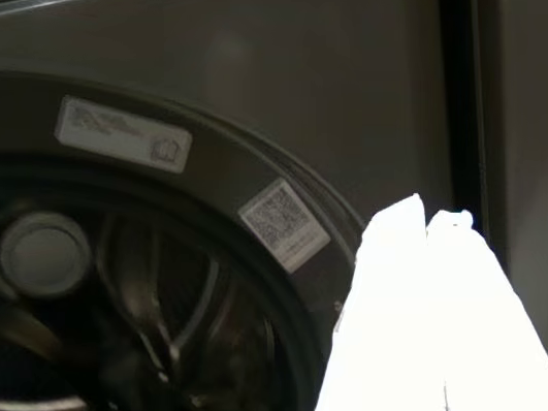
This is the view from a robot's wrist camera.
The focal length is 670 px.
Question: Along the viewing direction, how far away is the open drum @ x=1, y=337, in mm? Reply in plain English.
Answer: Relative to the camera, the open drum @ x=1, y=337 sits at a depth of 939 millimetres.

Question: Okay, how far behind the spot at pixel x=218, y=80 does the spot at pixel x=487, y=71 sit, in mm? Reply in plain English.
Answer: The additional distance from the camera to the spot at pixel x=487, y=71, beyond the spot at pixel x=218, y=80, is 76 millimetres.

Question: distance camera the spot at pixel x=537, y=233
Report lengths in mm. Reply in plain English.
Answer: The z-distance from the camera to the spot at pixel x=537, y=233 is 485 millimetres.

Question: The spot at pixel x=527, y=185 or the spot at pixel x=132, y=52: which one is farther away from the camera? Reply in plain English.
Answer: Between the spot at pixel x=527, y=185 and the spot at pixel x=132, y=52, the one lying at greater depth is the spot at pixel x=527, y=185.

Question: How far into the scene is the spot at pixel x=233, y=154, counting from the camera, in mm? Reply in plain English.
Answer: From the viewpoint of this photo, the spot at pixel x=233, y=154 is 442 millimetres away.

